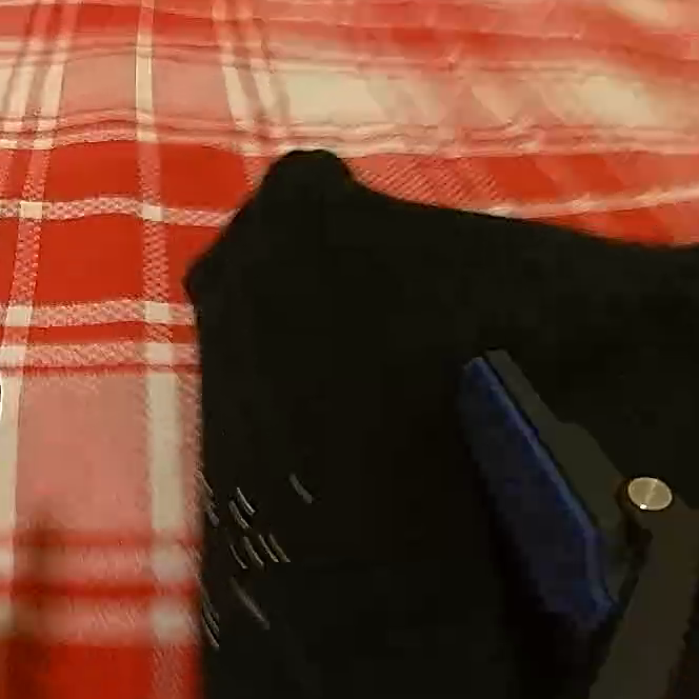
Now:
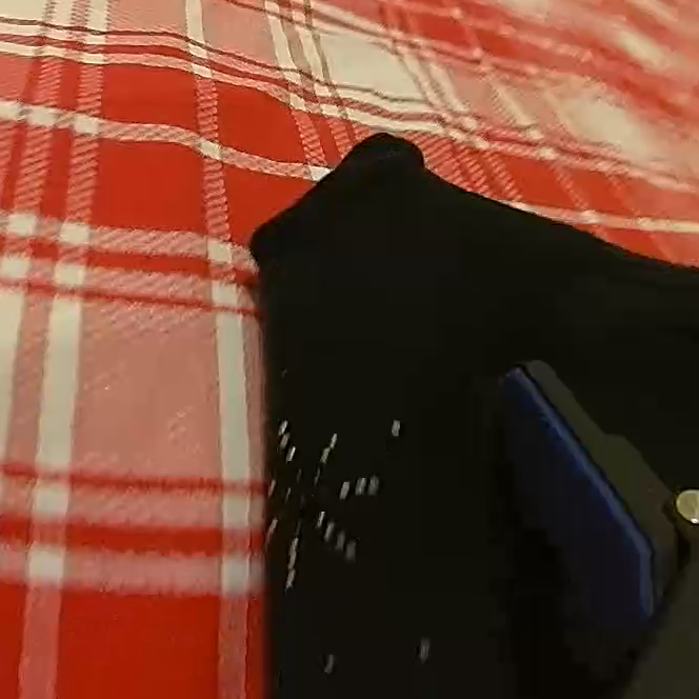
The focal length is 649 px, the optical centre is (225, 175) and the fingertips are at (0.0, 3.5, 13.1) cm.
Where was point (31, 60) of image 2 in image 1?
out of view
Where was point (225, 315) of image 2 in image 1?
[161, 373]
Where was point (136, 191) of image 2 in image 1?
[76, 266]
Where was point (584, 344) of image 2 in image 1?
[549, 331]
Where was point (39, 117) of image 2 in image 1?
out of view
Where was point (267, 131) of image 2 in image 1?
[214, 183]
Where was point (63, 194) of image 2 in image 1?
[9, 279]
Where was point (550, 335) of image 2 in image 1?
[508, 329]
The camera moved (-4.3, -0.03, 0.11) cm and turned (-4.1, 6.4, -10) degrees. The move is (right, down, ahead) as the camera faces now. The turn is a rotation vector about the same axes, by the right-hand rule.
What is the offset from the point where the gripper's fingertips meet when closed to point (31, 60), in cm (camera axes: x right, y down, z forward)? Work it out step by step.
In image 1: out of view, so can't triangulate
Depth by eye ≈ 21.8 cm
Right of the camera ≈ -6.8 cm
Down from the camera ≈ -4.0 cm
Offset = (right, down, depth) − fingertips = (-6.8, -4.0, 21.8) − (0.0, 3.5, 13.1) = (-6.8, -7.5, 8.7) cm
Between the fingers? no
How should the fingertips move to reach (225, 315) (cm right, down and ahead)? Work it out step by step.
In image 1: (161, 373)
Lens distortion: small
Corrected for the turn = (161, 373) rotated by (4.1, -6.4, 10) degrees = (59, 307)
Shift in x = 59 − 225 = -166 px
Pixels from centre = 59 − 225 = -166 px
Depth = (focal length × move right − pixels from centre × move ahead) / shift = (649 × (-4.3) − (-166) × 0.11) / (-166) = (-2790.7 − (-18.26)) / (-166) = -2772.44 / (-166) = 16.7 cm
Right of the camera = (x − centre x) × depth / focal length = (225 − 225) × 16.7 / 649 = 0.0 cm
Down from the camera = (y − centre y) × depth / focal length = (315 − 175) × 16.7 / 649 = 3.6 cm
Offset = (right, down, depth) − fingertips = (0.0, 3.6, 16.7) − (0.0, 3.5, 13.1) = (0.0, 0.1, 3.6) cm
Between the fingers? no
